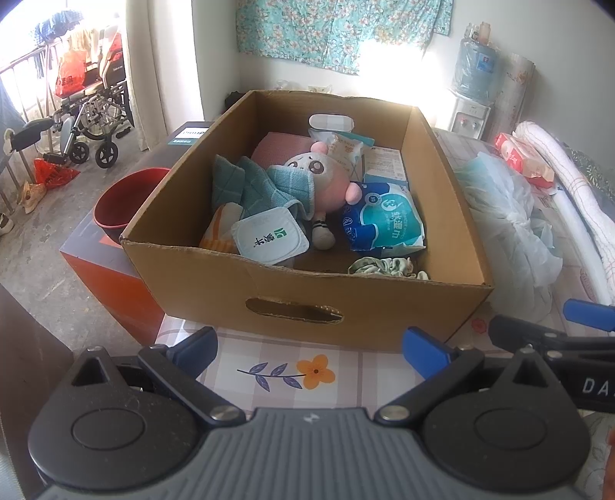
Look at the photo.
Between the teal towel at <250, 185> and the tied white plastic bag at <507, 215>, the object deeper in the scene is the teal towel.
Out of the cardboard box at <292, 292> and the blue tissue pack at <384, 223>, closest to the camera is the cardboard box.
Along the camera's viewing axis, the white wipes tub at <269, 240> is 9.9 inches out.
